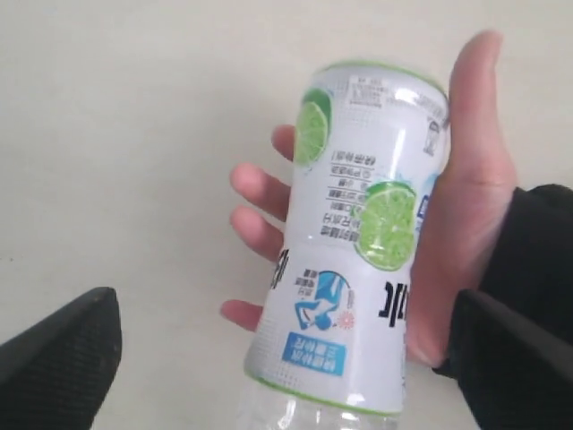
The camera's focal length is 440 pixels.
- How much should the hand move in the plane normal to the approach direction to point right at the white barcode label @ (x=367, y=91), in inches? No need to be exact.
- right 1 in; up 2 in
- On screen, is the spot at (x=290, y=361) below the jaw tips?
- yes
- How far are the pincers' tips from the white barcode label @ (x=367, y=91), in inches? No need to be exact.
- 3 in
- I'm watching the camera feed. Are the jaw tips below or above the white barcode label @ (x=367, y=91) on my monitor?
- below
